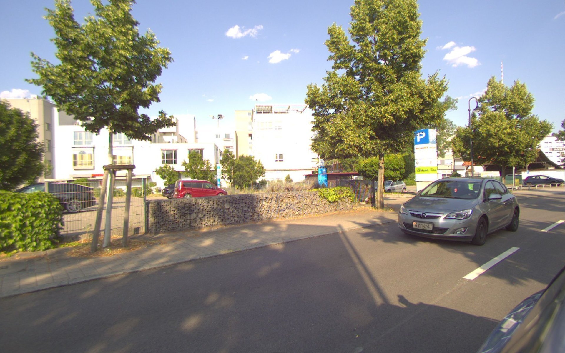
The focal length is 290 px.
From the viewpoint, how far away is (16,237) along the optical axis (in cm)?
542

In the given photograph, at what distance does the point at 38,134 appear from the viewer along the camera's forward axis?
17560 millimetres

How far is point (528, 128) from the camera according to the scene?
2080 centimetres

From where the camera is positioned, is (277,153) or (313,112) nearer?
(313,112)

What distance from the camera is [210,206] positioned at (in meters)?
8.09

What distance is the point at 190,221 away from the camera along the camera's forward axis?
7.74 metres

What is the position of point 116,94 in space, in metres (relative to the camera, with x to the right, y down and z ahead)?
(-3.01, -1.40, 5.43)

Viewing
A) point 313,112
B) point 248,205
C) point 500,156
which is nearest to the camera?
point 248,205

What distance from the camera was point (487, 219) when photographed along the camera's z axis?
6428 mm

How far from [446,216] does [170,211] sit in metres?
6.45

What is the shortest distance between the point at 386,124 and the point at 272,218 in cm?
635

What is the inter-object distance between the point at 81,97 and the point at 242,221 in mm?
5059

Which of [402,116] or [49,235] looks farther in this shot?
[402,116]

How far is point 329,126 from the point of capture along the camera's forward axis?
437 inches

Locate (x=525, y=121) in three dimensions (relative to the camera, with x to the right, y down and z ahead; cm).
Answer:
(1746, -354, 2070)

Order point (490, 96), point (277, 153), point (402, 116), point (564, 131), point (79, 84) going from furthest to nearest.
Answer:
point (277, 153) > point (564, 131) > point (490, 96) > point (402, 116) > point (79, 84)

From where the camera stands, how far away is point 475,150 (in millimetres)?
21947

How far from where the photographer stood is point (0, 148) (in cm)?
1606

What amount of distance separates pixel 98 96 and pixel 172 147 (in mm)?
51553

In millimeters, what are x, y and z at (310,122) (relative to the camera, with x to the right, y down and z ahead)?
(1414, -2162, 12952)

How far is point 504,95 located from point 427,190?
1918 centimetres

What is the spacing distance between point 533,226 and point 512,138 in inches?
550
